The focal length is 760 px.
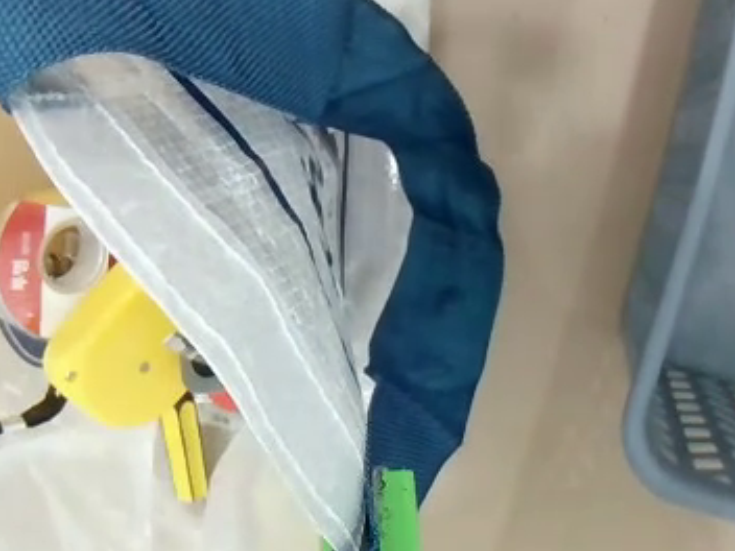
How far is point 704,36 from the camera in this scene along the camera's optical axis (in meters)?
0.262

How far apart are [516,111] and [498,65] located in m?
0.022

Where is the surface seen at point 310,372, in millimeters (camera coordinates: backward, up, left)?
(-122, -16, 9)

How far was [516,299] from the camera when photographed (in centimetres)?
33.0

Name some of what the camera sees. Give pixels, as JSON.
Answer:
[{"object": "navy strap", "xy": [395, 88]}, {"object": "tape roll", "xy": [38, 253]}]

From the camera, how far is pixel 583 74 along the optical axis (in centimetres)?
31.4

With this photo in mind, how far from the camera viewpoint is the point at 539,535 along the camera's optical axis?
1.114ft

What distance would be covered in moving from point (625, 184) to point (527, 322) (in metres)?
0.075

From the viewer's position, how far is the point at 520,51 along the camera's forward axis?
319 millimetres

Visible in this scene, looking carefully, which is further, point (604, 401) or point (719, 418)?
point (604, 401)

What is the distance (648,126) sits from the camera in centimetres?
31.1

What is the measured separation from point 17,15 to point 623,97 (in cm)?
27.1

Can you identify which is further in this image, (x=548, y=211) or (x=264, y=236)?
(x=548, y=211)

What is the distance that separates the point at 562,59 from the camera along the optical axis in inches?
12.41

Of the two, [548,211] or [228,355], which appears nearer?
[228,355]

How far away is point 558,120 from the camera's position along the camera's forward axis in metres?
0.319

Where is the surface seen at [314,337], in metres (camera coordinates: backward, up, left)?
(-0.126, -0.010, 0.009)

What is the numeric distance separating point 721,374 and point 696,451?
11.3cm
